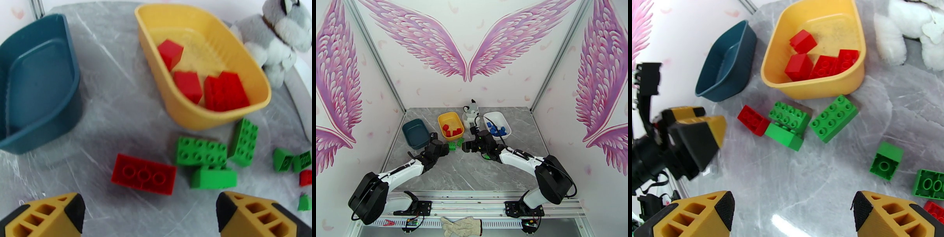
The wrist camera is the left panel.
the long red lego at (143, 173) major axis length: 0.064 m.
